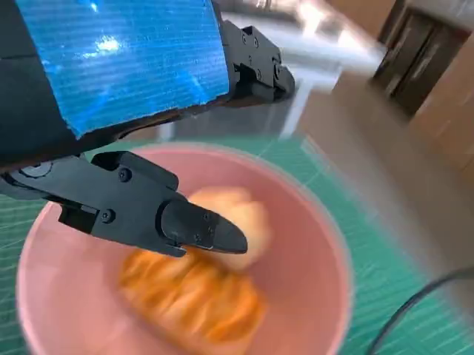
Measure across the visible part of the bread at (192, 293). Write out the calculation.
Physical size ≈ 5.3 cm
Edges: (168, 337), (211, 259)
Size in pixels = √((211 - 168)² + (337 - 259)²) = 89 px
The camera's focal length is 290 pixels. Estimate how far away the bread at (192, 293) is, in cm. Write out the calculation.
Depth = focal length × physical size / size in pixels = 290 × 5.3 / 89 = 17.3 cm
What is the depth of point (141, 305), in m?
0.178
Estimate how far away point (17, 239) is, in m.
0.259
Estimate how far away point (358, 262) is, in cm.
31.2
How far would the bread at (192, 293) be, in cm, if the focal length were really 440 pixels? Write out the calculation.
Depth = focal length × physical size / size in pixels = 440 × 5.3 / 89 = 26.2 cm
